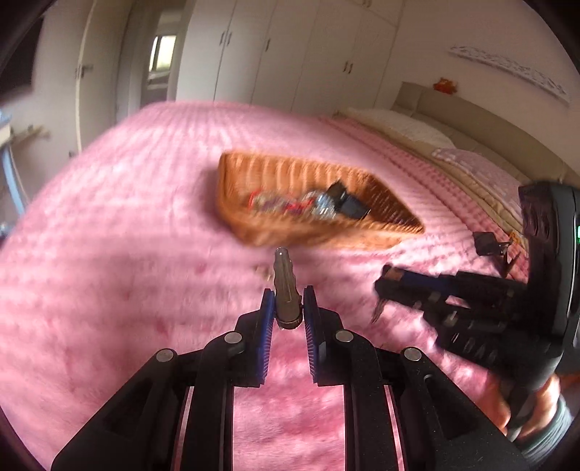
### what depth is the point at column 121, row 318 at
5.7 in

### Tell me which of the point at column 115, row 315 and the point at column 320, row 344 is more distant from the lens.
the point at column 115, row 315

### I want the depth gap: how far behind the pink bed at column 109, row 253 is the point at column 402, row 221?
5.4 in

